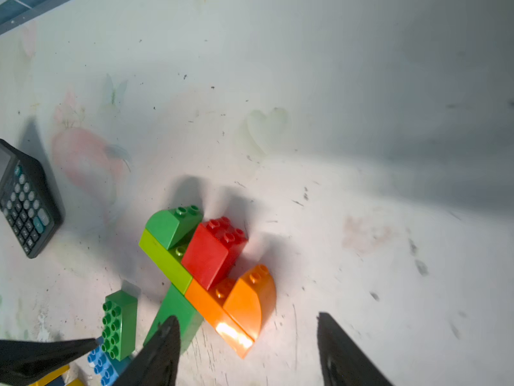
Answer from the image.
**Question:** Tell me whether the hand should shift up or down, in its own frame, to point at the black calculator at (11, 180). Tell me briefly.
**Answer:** Shift down.

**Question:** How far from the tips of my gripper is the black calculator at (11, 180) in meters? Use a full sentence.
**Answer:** The gap between the jaw tips and the black calculator at (11, 180) is about 0.447 m.

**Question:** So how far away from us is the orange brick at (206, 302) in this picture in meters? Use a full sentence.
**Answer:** The orange brick at (206, 302) has a depth from the camera of 0.167 m.

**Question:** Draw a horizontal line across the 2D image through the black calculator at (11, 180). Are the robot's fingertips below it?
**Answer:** Yes.

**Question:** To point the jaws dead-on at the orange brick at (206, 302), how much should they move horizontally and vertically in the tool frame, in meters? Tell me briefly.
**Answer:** Shift 0.029 m to the left and 0.052 m down.

